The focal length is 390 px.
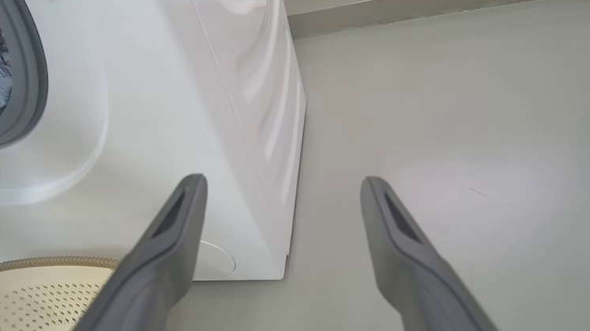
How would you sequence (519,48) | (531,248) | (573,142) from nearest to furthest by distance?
1. (531,248)
2. (573,142)
3. (519,48)

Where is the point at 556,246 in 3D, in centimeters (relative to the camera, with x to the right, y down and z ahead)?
(30.9, 9.5, 48.5)

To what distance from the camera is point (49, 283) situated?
0.504 meters

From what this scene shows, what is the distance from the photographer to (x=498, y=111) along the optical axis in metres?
0.671

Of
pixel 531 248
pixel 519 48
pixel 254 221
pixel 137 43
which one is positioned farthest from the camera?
pixel 519 48

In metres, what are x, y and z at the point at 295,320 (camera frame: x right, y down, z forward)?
(0.000, 0.186, 0.491)

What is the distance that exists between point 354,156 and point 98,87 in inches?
17.51

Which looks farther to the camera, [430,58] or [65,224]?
[430,58]

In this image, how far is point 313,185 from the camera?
643mm

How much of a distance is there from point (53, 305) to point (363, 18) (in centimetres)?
86.9

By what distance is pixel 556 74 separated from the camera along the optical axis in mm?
705

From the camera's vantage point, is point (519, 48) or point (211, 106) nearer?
point (211, 106)

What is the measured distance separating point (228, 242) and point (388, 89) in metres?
0.483

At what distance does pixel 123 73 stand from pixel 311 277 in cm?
35.3

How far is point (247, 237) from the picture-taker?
0.447 metres

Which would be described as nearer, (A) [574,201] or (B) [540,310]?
(B) [540,310]

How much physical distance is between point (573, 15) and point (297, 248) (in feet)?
2.574

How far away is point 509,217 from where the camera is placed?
52.5 centimetres

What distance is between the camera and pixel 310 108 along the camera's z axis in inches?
31.14

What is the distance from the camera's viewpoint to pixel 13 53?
312 millimetres

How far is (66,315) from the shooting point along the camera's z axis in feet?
1.791

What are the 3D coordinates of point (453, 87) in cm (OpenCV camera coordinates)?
(30.0, -14.9, 74.2)

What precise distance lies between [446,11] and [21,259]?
3.281 feet
